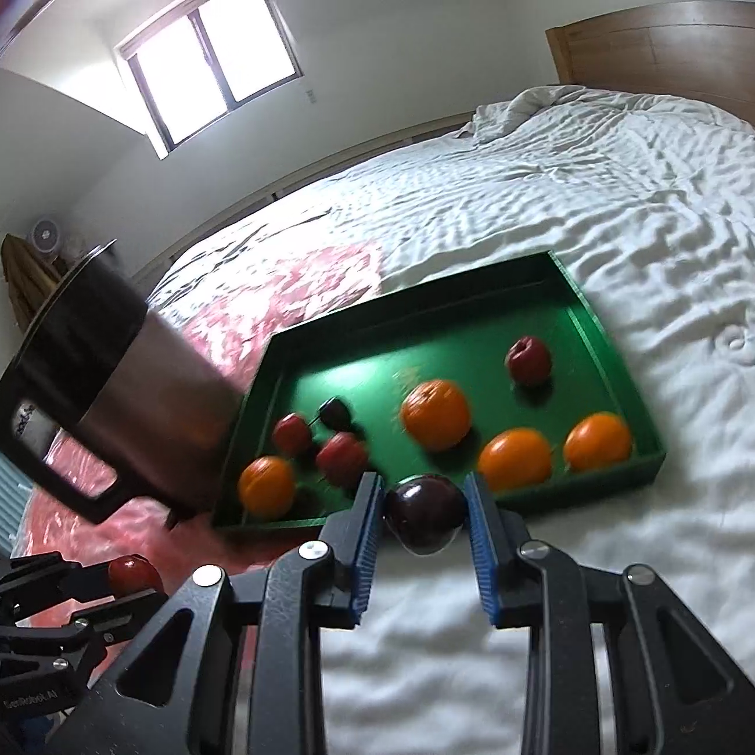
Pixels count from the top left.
depth of the apple at (527, 360) = 23.3 cm
breadth of the orange at (434, 412) = 4.4 cm
more distant: the green tray or the orange at (434, 412) = the green tray
